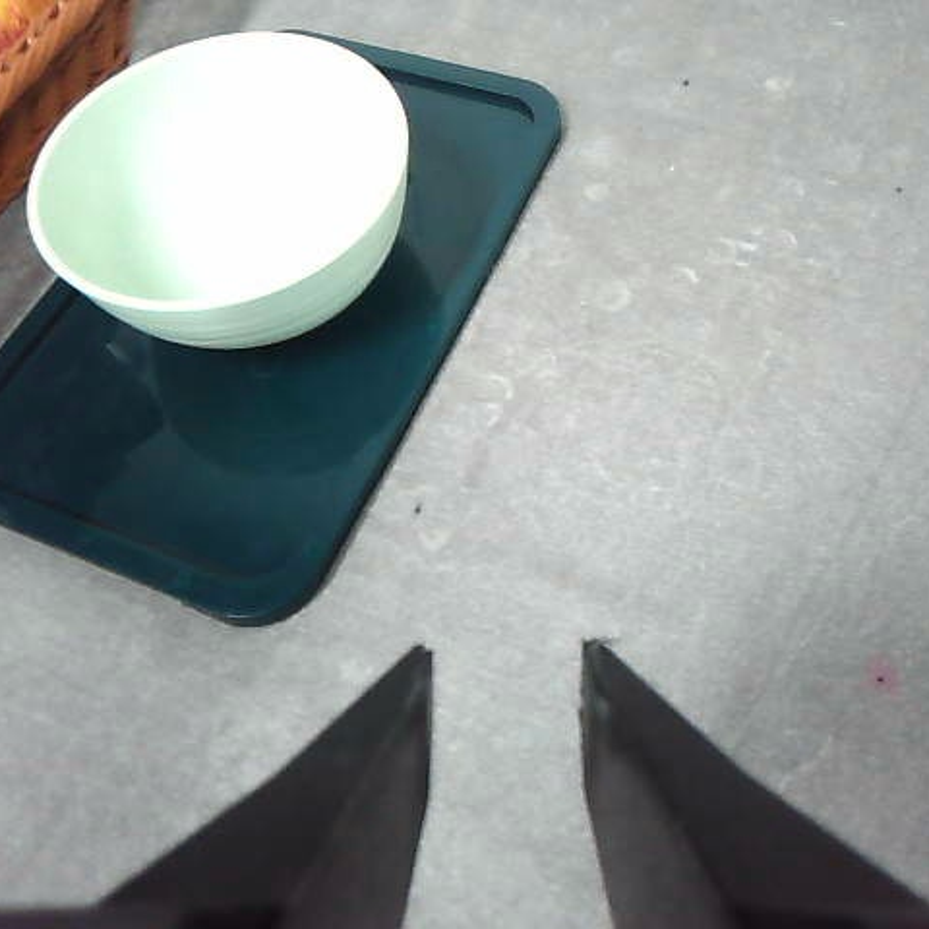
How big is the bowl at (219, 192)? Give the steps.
True size ≈ 13.1 cm
Opposite edges: (28, 190), (405, 190)
Size in the image = 405 − 28 = 377 px
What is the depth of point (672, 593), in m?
0.287
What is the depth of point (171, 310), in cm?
27.8
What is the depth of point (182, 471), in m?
0.315
